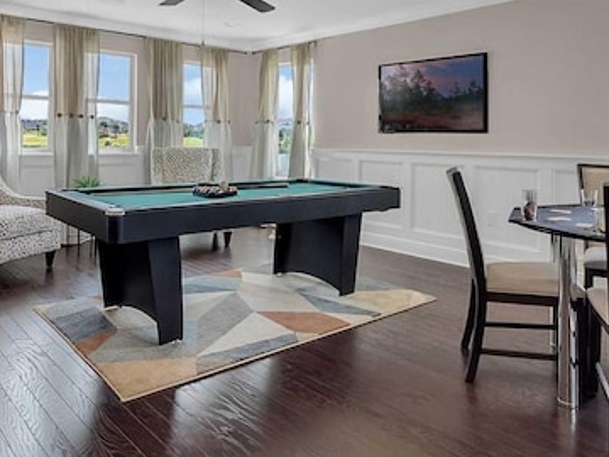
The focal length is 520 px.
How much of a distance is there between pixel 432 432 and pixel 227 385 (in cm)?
100

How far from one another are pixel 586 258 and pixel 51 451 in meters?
2.74

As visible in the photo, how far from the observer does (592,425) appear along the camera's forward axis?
220 cm

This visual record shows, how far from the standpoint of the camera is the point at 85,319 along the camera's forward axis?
3555mm

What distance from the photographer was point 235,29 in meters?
6.47

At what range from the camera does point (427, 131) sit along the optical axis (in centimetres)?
539

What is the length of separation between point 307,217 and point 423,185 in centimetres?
240

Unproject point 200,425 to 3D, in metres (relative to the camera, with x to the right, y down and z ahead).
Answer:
(-0.42, 0.80, 2.27)

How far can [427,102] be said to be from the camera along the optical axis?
5.32 meters

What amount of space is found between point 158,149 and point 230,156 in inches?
64.2

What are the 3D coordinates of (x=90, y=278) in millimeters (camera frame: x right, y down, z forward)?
(-1788, 403, 4608)

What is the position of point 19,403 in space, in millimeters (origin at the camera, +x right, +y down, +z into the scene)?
(-1240, 756, 2466)

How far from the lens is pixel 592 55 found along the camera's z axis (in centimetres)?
408

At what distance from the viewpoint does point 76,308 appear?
12.4ft

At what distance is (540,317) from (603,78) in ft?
6.82

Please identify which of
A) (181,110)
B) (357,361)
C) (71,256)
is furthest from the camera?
(181,110)

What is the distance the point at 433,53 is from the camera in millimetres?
5222

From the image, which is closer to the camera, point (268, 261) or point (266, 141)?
point (268, 261)

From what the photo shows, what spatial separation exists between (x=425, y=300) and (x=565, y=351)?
62.5 inches

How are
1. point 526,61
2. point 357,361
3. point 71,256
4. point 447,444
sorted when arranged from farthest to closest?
point 71,256, point 526,61, point 357,361, point 447,444

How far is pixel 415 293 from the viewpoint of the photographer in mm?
4102

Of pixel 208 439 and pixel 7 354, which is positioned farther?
pixel 7 354

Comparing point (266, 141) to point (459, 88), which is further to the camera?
point (266, 141)
